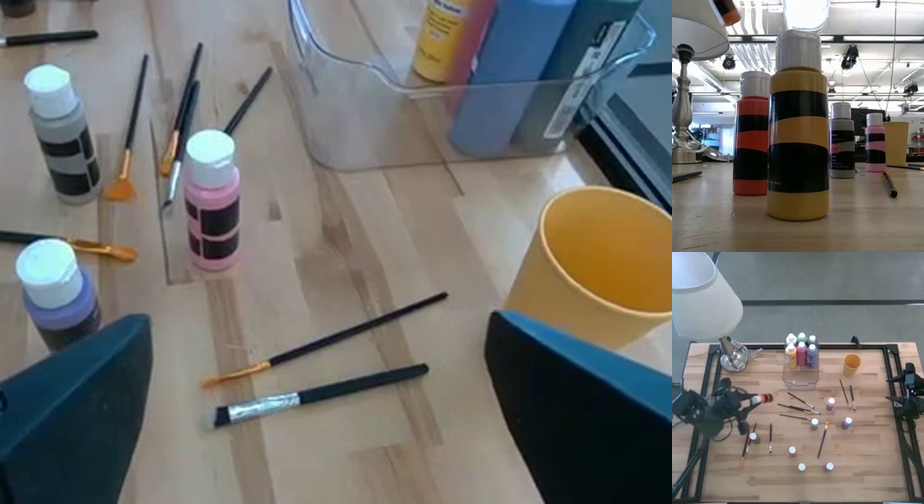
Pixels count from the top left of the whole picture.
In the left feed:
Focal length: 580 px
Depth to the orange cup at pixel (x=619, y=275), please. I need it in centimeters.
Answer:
roughly 34.5 centimeters
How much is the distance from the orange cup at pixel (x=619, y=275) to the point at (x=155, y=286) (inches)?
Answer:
roughly 11.1 inches
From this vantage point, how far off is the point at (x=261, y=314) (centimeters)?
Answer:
roughly 36.8 centimeters
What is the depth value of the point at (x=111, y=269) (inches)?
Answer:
roughly 14.6 inches
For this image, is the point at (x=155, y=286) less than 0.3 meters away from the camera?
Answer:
no
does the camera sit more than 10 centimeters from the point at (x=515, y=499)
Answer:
yes
